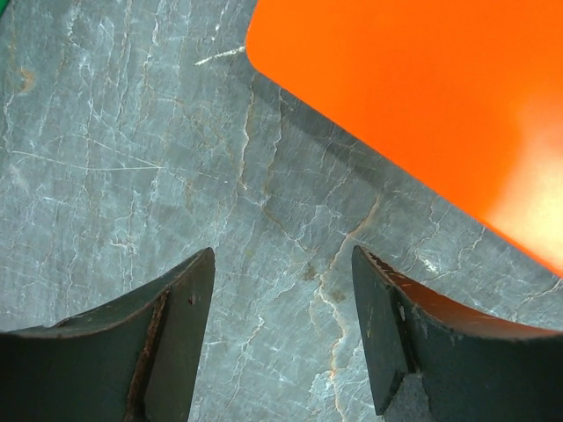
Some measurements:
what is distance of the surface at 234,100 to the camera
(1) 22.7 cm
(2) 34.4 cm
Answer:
(1)
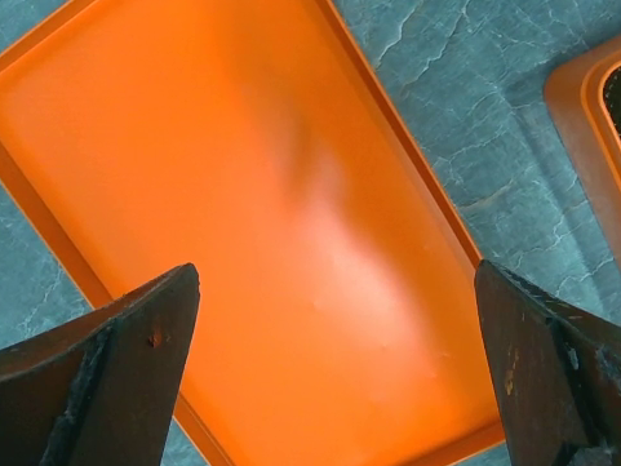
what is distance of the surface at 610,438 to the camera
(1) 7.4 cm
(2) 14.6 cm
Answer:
(1)
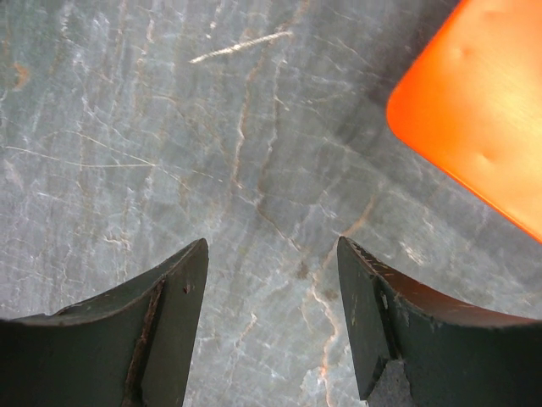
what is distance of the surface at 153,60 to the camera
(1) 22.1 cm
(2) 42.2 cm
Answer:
(1)
